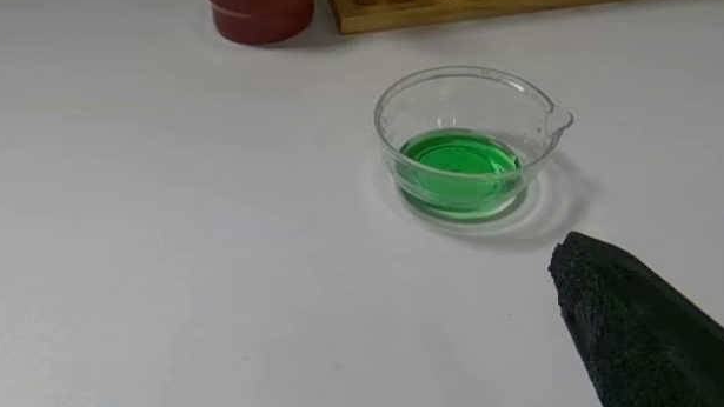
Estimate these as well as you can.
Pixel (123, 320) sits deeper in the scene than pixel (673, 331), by 9 inches.
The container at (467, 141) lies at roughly 17 inches from the camera.
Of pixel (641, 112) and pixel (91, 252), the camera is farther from pixel (641, 112).
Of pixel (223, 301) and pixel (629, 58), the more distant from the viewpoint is pixel (629, 58).
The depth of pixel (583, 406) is 13 inches.
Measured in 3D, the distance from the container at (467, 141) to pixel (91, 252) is 8 inches.
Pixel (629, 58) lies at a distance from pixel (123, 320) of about 13 inches.
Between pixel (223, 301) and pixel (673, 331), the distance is 11 inches.
